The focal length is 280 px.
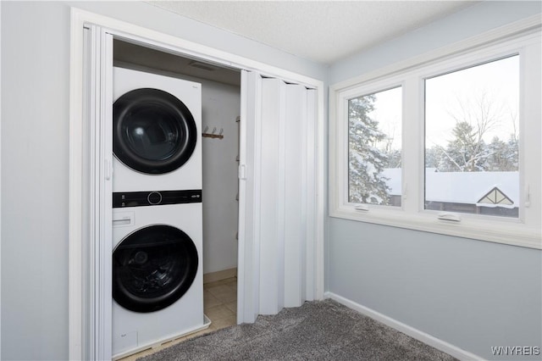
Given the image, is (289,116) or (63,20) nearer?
(63,20)

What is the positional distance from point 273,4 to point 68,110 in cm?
140

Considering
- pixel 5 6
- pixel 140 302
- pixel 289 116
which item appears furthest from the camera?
pixel 289 116

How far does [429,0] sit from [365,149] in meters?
1.19

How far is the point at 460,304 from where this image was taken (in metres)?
1.86

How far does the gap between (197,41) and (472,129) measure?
201 cm

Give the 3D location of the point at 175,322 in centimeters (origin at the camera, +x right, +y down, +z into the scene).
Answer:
(-71, 106, 208)

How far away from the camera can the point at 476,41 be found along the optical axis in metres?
1.77

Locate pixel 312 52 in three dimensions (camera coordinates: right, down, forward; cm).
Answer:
(38, -115, 252)

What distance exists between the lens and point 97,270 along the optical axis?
5.46 ft

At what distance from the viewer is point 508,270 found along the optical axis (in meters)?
1.65

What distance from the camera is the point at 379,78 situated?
2.38 meters

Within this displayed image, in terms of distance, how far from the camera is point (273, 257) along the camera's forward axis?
7.88ft

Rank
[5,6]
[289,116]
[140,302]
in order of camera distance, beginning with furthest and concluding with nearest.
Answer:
[289,116], [140,302], [5,6]

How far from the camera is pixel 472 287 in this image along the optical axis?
5.90ft

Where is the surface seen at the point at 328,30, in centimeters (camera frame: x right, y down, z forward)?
(43, -113, 210)

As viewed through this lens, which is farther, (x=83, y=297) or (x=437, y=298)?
(x=437, y=298)

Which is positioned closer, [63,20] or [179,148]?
[63,20]

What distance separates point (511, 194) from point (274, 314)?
6.29 ft

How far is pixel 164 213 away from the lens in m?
2.05

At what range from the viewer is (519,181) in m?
1.65

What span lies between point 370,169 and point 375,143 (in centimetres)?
23

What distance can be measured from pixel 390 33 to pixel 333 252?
1972mm
